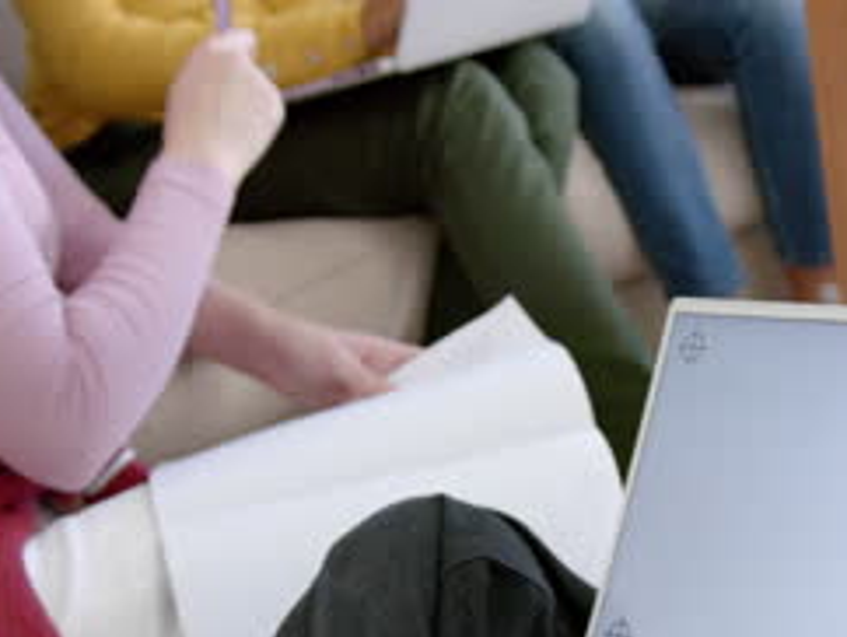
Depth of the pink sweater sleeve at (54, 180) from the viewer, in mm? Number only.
1945
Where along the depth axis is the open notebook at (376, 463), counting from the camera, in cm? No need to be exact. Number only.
180
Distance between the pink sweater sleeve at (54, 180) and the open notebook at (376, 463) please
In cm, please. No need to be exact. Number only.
38
